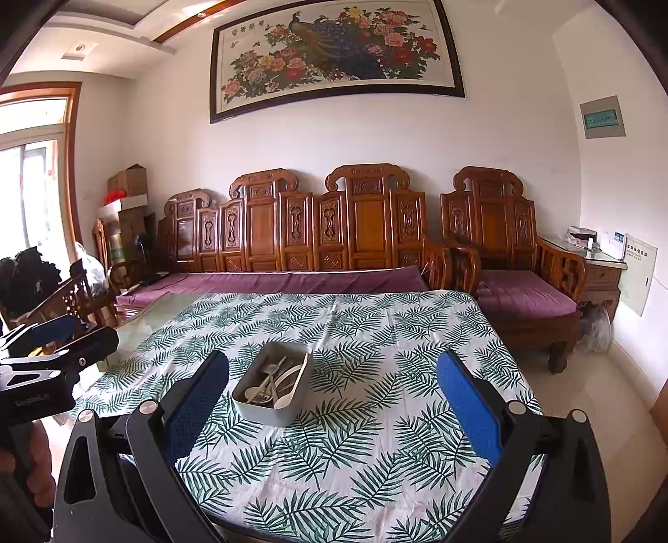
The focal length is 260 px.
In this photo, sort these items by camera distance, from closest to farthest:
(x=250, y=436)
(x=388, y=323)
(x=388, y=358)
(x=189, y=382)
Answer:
(x=189, y=382)
(x=250, y=436)
(x=388, y=358)
(x=388, y=323)

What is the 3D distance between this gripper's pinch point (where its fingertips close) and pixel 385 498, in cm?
31.5

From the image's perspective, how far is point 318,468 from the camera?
0.329 meters

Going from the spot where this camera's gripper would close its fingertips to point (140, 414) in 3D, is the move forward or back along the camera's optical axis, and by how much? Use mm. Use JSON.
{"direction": "back", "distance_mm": 69}

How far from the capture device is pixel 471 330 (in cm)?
65.3

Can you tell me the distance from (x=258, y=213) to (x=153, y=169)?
4.014ft

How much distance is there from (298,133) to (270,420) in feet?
5.339

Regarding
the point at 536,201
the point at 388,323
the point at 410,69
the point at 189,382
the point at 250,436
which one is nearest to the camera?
the point at 189,382

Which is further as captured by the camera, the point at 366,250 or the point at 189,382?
the point at 366,250

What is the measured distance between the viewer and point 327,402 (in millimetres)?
470

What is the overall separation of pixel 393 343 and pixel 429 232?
3.610 ft

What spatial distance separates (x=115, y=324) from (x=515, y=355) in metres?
2.578

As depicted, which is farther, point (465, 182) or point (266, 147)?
point (266, 147)

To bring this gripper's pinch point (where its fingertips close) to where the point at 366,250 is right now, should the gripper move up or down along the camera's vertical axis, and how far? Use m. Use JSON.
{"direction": "up", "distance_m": 0.227}

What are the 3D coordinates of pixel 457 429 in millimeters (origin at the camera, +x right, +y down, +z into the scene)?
(222, 262, 363)

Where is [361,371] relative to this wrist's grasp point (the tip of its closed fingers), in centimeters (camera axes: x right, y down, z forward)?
(6.4, 16.4, 42.4)

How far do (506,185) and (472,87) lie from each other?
0.711 metres

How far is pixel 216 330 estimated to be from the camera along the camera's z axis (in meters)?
0.753

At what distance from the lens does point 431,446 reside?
344mm

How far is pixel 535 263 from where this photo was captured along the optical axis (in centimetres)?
127.4

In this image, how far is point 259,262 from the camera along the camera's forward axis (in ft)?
5.509

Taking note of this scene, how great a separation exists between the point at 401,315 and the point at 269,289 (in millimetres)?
797

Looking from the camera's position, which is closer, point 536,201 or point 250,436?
point 250,436

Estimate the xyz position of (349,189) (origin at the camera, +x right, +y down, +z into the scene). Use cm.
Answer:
(10.5, -56.4, 150.7)

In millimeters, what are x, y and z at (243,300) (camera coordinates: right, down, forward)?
(-349, 71, 966)

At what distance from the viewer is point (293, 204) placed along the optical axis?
1588 millimetres

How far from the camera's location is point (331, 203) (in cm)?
154.6
